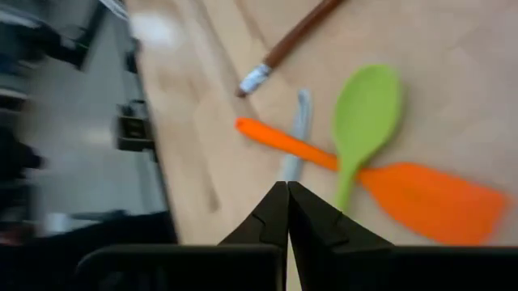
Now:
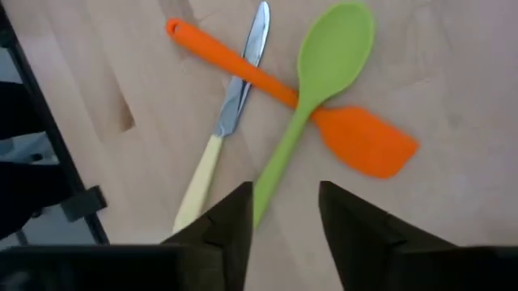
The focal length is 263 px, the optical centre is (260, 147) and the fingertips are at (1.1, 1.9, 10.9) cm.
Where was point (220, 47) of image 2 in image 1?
[272, 131]
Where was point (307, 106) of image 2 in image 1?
[349, 168]
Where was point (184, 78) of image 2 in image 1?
[251, 162]
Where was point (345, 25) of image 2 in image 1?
[368, 86]
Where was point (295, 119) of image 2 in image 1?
[340, 182]
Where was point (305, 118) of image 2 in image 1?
[349, 180]
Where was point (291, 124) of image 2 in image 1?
[338, 188]
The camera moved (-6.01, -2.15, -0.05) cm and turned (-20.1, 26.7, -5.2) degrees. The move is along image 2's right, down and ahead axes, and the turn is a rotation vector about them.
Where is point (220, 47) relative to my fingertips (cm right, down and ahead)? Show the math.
Same point in image 1: (272, 131)
Lens distortion: small
With the camera's turn undone = (272, 131) rotated by (20.1, -26.7, 5.2) degrees = (143, 19)
Disparity in x = 143 - 220 = -77 px
Pixels from centre = 143 - 260 = -117 px
Depth = (focal length · move right - pixels from centre · move ahead) / disparity = (263 · (-6.01) - (-117) · (-0.05)) / (-77) = (-1580.63 - 5.85) / (-77) = -1586.48 / (-77) = 20.6 cm
Right of the camera = (x - centre x) · depth / focal length = (220 - 260) · 20.6 / 263 = -3.1 cm
Down from the camera = (y - centre y) · depth / focal length = (47 - 147) · 20.6 / 263 = -7.8 cm
Offset = (right, down, depth) - fingertips = (-3.1, -7.8, 20.6) - (1.1, 1.9, 10.9) = (-4.2, -9.7, 9.7) cm
Between the fingers? no
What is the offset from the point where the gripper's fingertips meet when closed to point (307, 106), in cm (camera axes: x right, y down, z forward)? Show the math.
Same point in image 1: (349, 168)
Lens distortion: small
With the camera's turn undone = (349, 168) rotated by (20.1, -26.7, 5.2) degrees = (225, 76)
Disparity in x = 225 - 307 = -82 px
Pixels from centre = 225 - 260 = -35 px
Depth = (focal length · move right - pixels from centre · move ahead) / disparity = (263 · (-6.01) - (-35) · (-0.05)) / (-82) = (-1580.63 - 1.75) / (-82) = -1582.38 / (-82) = 19.3 cm
Right of the camera = (x - centre x) · depth / focal length = (307 - 260) · 19.3 / 263 = 3.4 cm
Down from the camera = (y - centre y) · depth / focal length = (106 - 147) · 19.3 / 263 = -3.0 cm
Offset = (right, down, depth) - fingertips = (3.4, -3.0, 19.3) - (1.1, 1.9, 10.9) = (2.3, -4.9, 8.4) cm
Between the fingers? no
